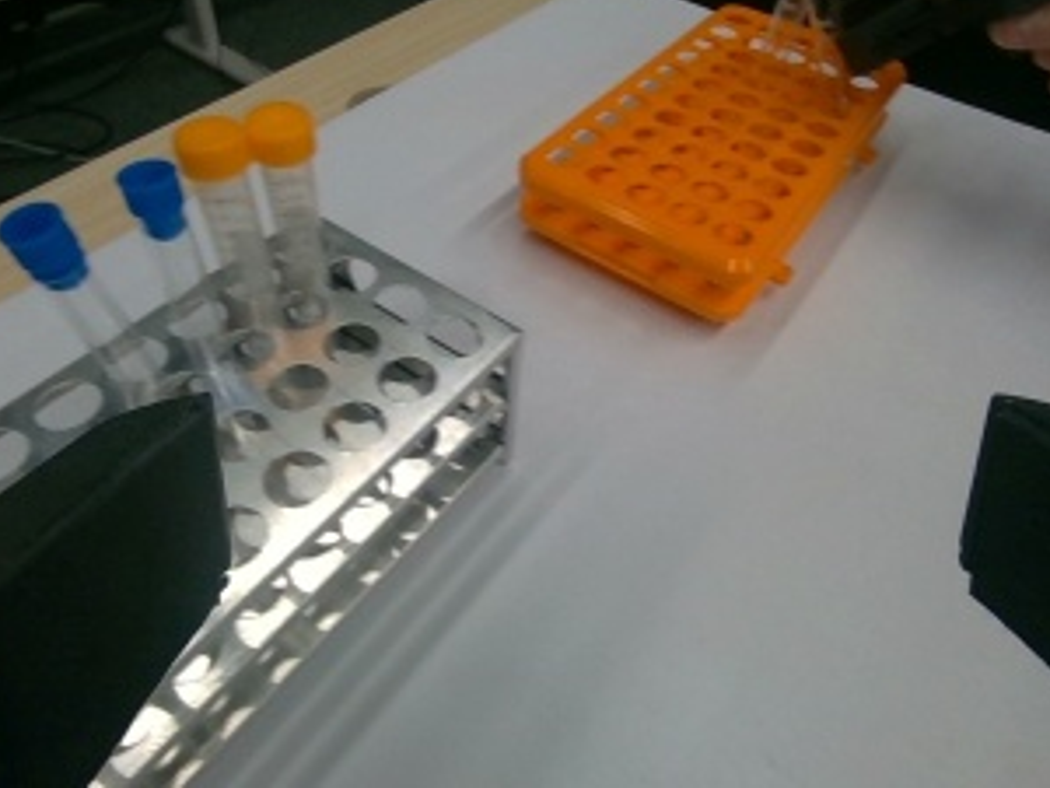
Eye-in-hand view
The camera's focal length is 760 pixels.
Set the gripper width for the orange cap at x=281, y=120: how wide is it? 0.018 m
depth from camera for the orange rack 0.360 m
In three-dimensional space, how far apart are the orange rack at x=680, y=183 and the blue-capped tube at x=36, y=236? 0.266 m
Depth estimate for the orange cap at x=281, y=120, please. 0.231 m
